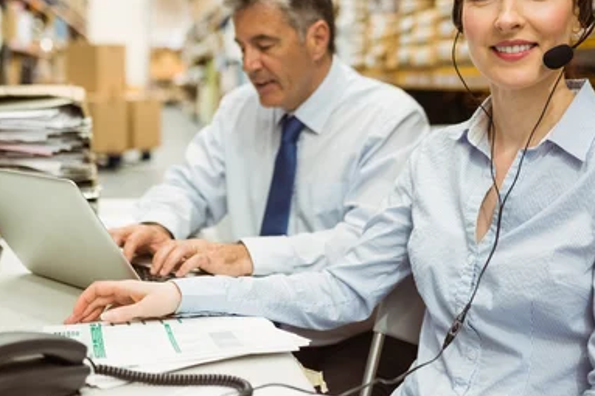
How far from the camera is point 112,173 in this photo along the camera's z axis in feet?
19.8

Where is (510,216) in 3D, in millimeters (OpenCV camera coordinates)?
(322, 28, 1118)

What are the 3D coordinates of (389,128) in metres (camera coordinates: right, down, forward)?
(0.22, -0.17, 1.78)

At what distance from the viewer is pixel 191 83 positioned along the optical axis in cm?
1366

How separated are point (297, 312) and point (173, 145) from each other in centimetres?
760

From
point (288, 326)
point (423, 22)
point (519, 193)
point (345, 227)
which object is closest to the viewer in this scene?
point (519, 193)

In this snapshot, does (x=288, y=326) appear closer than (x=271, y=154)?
Yes

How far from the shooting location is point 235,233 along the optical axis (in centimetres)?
204

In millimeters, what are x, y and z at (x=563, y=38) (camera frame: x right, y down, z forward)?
(407, -246, 1121)

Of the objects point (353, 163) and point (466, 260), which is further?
point (353, 163)

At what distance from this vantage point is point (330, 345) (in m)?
1.60

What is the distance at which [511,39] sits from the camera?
1.11 m

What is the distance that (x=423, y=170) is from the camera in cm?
126

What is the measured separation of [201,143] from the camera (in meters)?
2.12

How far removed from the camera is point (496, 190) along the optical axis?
45.2 inches

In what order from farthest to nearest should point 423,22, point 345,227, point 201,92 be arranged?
point 201,92
point 423,22
point 345,227

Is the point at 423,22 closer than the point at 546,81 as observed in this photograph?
No

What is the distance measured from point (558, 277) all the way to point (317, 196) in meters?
0.87

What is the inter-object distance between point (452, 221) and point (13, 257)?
0.89 meters

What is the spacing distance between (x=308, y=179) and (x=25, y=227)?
79cm

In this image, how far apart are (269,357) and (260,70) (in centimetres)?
110

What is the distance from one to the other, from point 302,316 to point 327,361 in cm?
43

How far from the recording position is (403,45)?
3084 mm
